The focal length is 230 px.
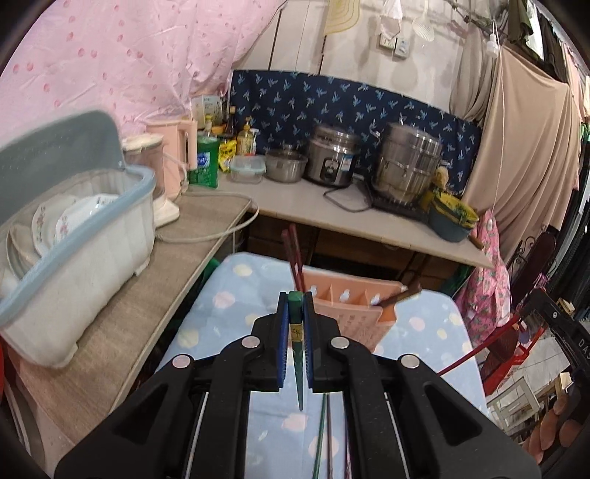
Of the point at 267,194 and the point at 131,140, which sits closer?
the point at 131,140

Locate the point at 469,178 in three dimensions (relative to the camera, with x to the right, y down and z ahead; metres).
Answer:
(0.971, -0.341, 0.962)

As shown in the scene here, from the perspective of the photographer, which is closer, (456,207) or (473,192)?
(456,207)

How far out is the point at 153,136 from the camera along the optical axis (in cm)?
44.7

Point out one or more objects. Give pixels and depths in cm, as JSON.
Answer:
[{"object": "pink holder", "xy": [354, 306], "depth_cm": 31.3}]

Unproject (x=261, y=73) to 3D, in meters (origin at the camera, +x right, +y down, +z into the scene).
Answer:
(-0.183, -0.880, 0.965)

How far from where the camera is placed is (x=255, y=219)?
2.899ft

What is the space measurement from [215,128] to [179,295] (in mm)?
915

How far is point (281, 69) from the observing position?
1.02 m

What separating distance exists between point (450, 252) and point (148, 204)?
0.96 meters

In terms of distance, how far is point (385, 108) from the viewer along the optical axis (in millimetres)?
969

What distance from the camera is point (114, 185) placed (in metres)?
0.38

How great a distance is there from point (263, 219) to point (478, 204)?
1.19 m

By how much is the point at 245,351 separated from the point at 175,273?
1.327 feet

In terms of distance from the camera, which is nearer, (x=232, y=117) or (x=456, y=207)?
(x=456, y=207)

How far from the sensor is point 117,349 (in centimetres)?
24.0

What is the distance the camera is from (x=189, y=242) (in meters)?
0.49

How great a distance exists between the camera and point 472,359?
0.37 m
